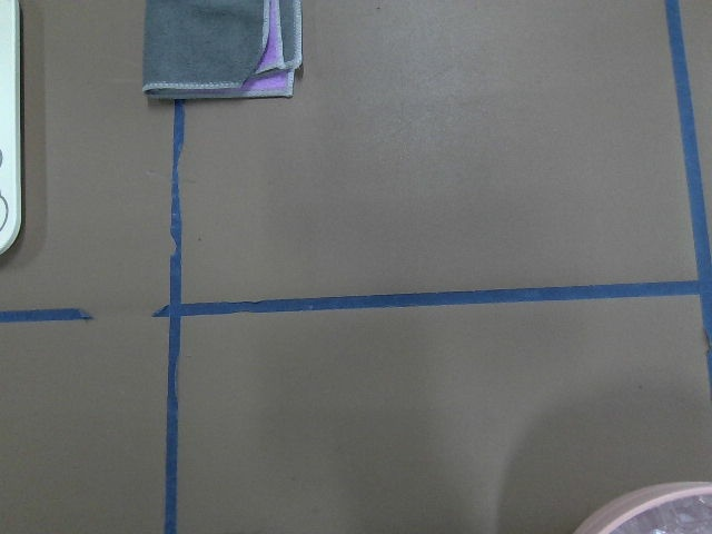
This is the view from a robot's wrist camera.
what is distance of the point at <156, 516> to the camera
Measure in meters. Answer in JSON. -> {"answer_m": 0.404}
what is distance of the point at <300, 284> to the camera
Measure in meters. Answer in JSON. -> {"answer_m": 0.411}
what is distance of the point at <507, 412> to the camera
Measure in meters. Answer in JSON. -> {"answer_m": 0.378}
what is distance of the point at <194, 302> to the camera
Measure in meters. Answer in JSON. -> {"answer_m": 0.421}
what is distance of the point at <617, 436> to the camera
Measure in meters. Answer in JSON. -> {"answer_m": 0.365}
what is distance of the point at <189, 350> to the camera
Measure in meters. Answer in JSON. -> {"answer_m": 0.417}
